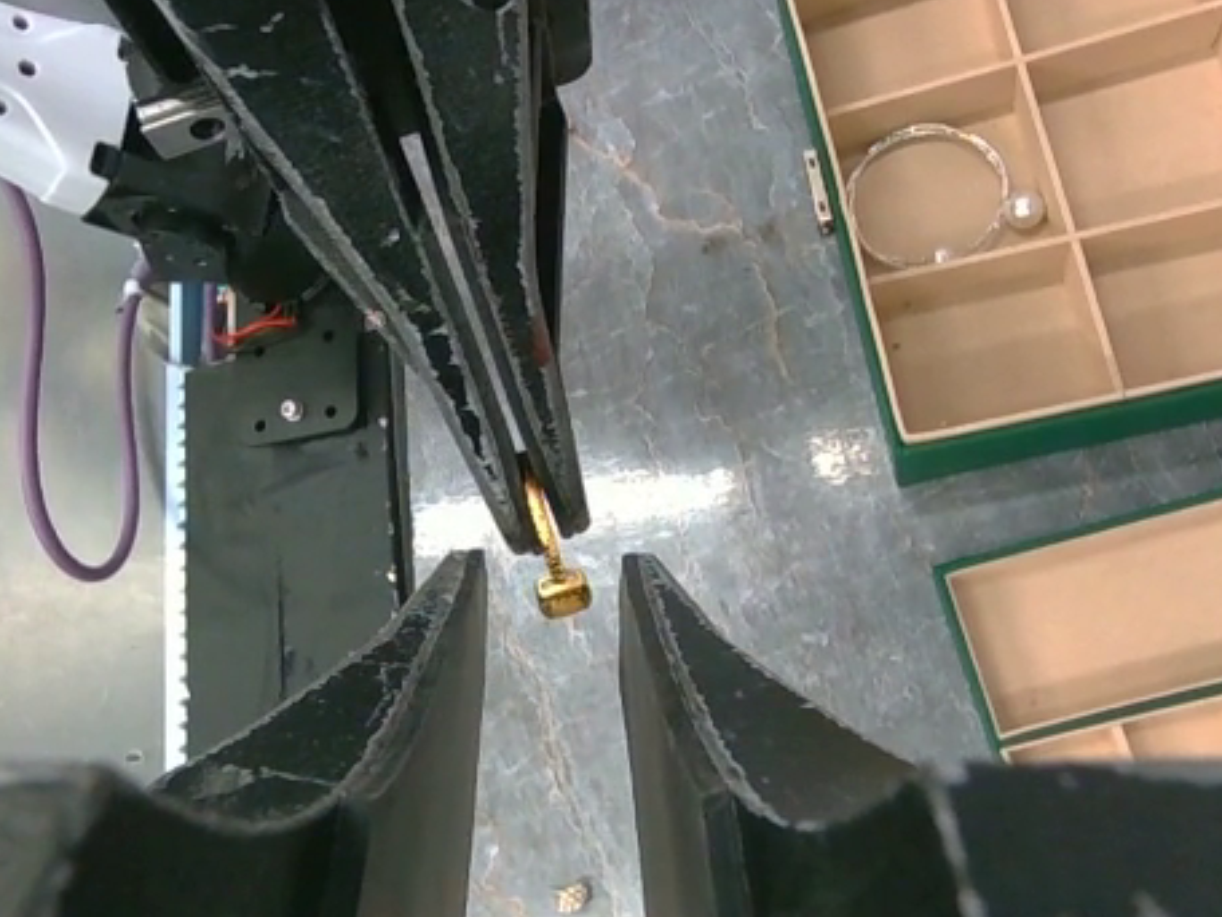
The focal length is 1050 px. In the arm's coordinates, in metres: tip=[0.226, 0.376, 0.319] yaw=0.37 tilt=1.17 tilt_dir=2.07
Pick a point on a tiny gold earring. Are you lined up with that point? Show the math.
Tiny gold earring: at (564, 585)
Spot straight below the gripper: (556, 580)
Gap right in the picture ≈ 0.001 m
Gap up in the picture ≈ 0.000 m
Picture right, in the arm's axes = (cos(yaw), sin(yaw)) = (cos(0.37), sin(0.37)) = (0.932, 0.362)
Picture up, in the arm's axes = (-sin(yaw), cos(yaw)) = (-0.362, 0.932)
Move = gap right × picture right + gap up × picture up = 0.001 × (0.932, 0.362) + 0.000 × (-0.362, 0.932) = (0.001, 0.000) m
Goal = tip + move = (0.226, 0.376) + (0.001, 0.000) = (0.227, 0.376) m
Length of the move = √(0.001² + 0.000²) = 0.001 m
Lined up (within 0.02 m)? 0.001 < 0.02, so yes
